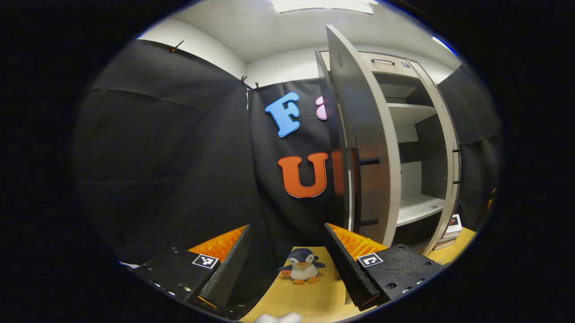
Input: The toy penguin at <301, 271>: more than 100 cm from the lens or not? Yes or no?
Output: No.
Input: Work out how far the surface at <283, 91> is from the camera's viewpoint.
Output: Around 103.9 cm.
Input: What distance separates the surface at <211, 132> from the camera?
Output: Around 70.5 cm.
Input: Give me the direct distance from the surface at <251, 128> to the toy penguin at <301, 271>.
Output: Around 107.8 cm.
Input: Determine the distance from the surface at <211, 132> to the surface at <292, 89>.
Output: Around 73.7 cm.
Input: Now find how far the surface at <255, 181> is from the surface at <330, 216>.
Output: Around 60.9 cm.
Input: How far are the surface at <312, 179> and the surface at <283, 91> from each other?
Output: Around 81.7 cm.
